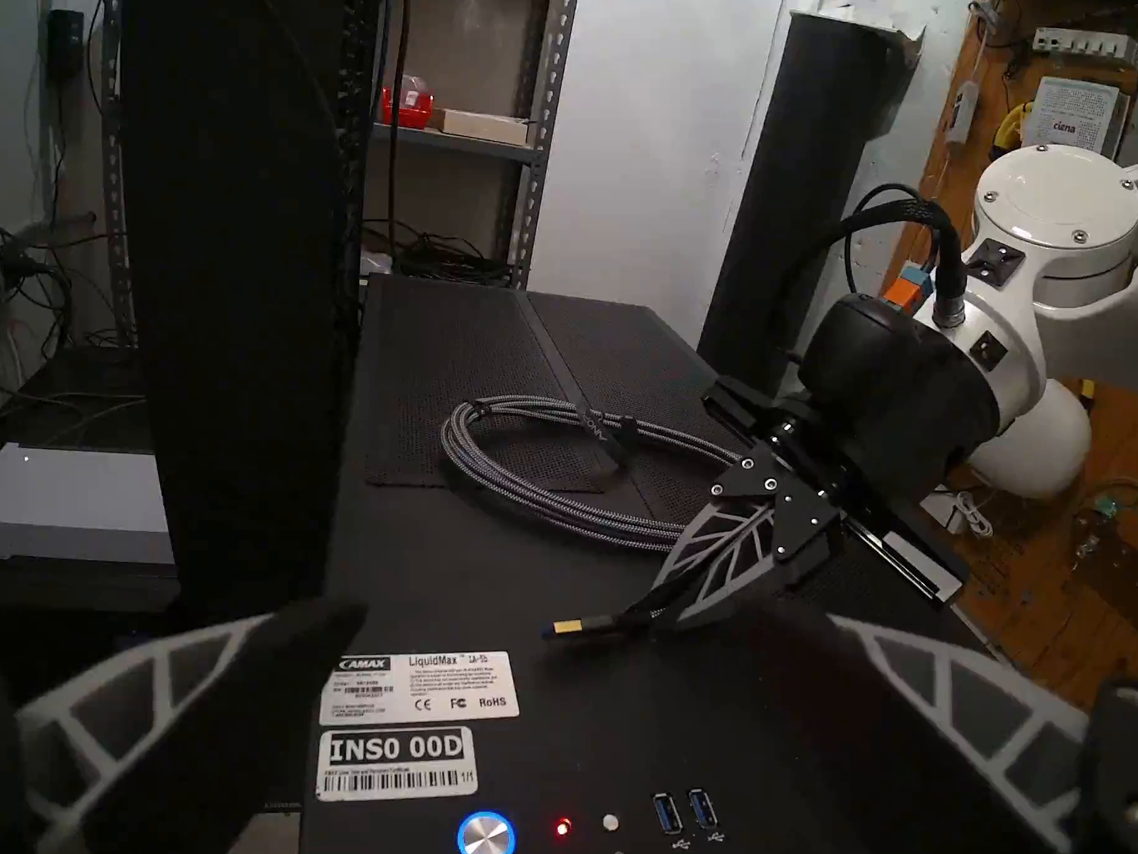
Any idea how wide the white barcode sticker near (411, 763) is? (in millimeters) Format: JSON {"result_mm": 23}
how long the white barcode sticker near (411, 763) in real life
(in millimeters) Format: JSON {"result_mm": 52}
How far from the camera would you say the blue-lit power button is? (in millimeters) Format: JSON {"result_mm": 179}
